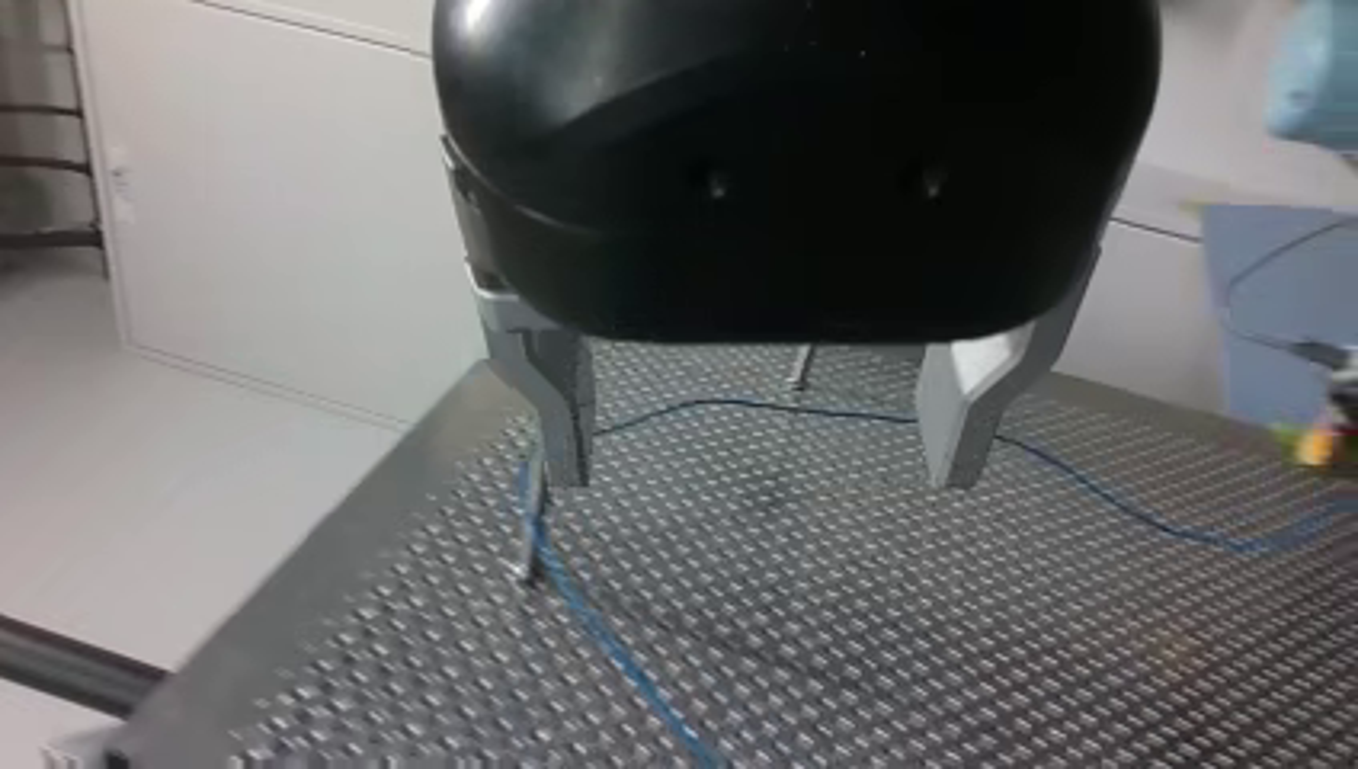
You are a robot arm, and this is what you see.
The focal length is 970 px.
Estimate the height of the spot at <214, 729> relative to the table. 0.0 inches
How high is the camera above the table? 16.2 inches
